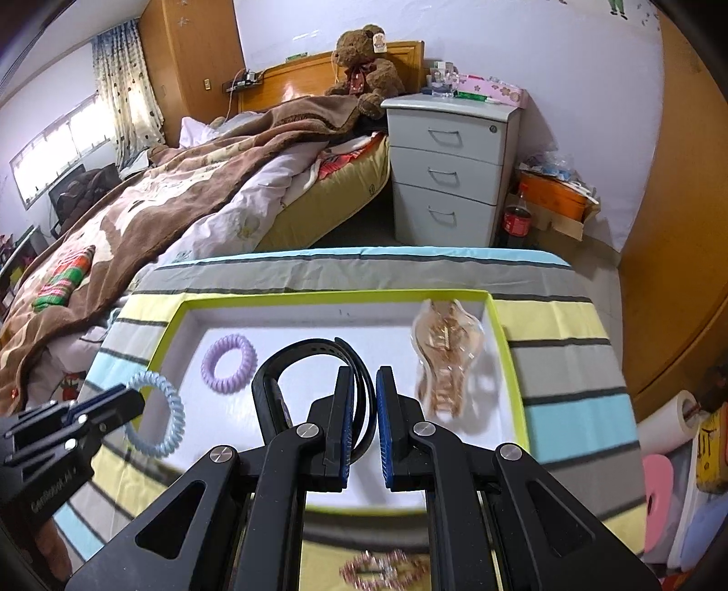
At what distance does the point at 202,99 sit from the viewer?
1325 millimetres

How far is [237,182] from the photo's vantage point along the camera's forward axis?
621mm

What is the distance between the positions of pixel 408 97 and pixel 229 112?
154.6 cm

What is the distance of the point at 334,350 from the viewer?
138 millimetres

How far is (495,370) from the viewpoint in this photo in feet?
0.61

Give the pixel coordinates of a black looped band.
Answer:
(282, 364)

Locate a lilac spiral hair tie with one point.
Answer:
(229, 362)

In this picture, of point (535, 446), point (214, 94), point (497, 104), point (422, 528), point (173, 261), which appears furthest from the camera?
point (214, 94)

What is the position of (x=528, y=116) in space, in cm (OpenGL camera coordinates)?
(67.4, 76.6, -79.0)

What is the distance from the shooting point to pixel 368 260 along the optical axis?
288mm

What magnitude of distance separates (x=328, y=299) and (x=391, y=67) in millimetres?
1033

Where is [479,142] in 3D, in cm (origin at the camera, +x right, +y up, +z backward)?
(33.9, 47.2, -65.6)

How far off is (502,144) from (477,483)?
2.756 feet

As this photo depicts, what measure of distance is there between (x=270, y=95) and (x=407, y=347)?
6.379ft

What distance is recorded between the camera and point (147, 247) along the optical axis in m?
0.48

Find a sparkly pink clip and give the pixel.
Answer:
(382, 568)

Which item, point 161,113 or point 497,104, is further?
point 161,113

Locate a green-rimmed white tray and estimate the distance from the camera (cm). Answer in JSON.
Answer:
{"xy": [496, 328], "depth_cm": 18.5}

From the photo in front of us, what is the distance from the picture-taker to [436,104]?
652 mm

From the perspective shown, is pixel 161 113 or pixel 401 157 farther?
pixel 161 113

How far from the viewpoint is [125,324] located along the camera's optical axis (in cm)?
27.0
